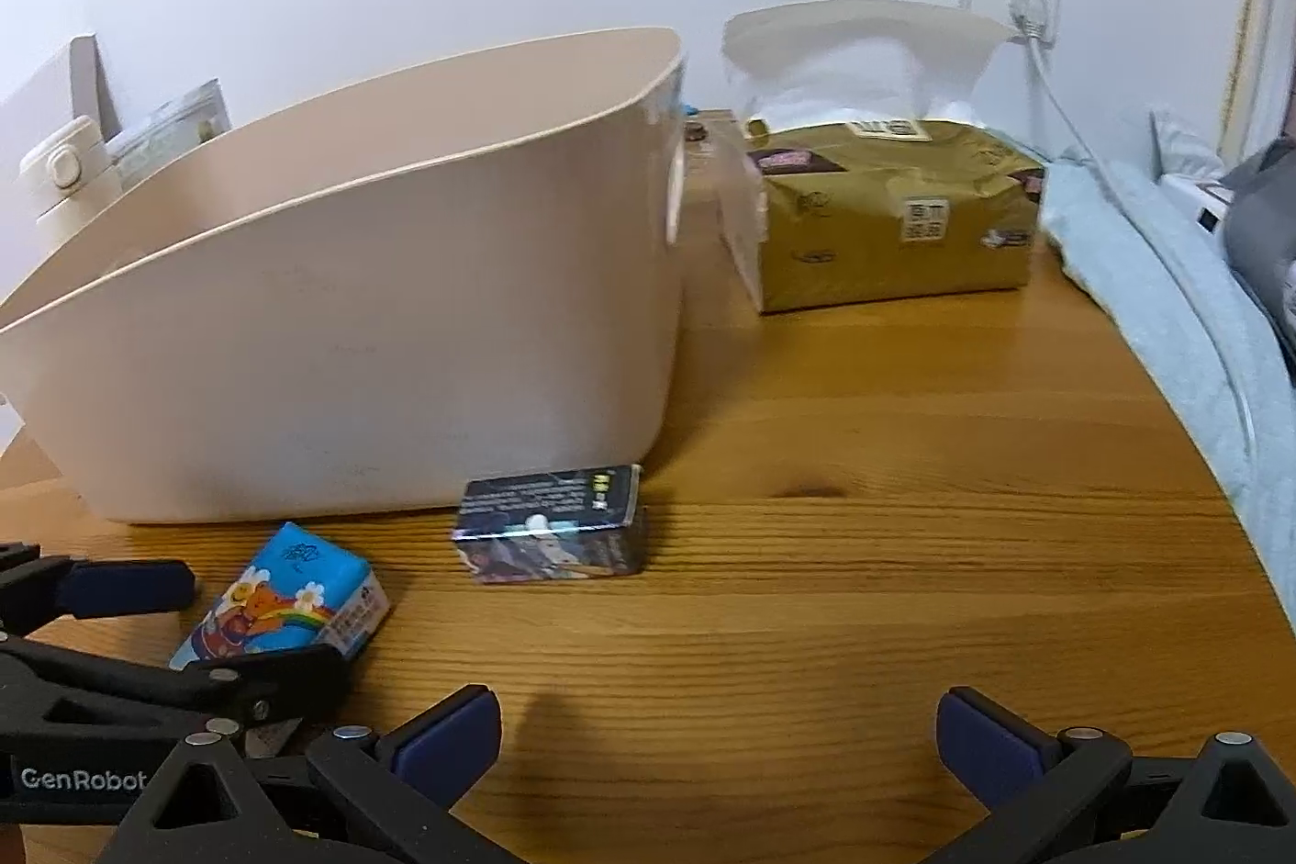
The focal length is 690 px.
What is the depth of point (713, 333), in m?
0.272
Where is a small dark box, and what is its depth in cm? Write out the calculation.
Pixel: (548, 523)
Endpoints: (543, 474), (553, 578)
Apparent size = sqrt((553 - 543)**2 + (578 - 474)**2) = 104 px
Real size ~ 2.9 cm
Depth = focal length * real size / apparent size = 690 * 2.9 / 104 = 19.2 cm
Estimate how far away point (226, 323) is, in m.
0.133
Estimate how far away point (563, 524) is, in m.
0.177
